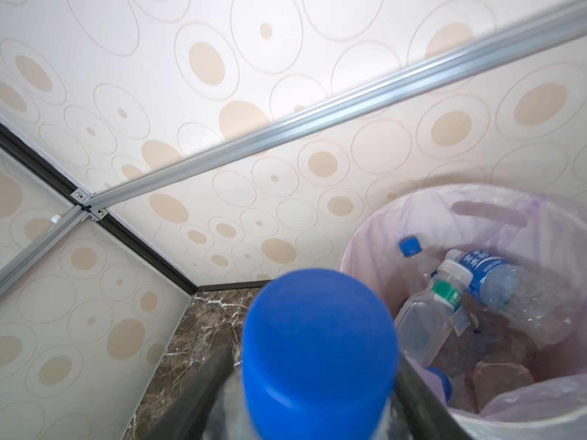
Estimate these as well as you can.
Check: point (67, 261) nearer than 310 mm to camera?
no
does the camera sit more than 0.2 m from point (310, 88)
yes
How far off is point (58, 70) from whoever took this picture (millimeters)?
Roughly 467 mm.
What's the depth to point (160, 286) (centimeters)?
Estimated at 87.9 cm.
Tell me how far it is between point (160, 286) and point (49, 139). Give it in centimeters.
roughly 49.1 cm
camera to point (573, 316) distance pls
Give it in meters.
About 0.259 m from the camera.
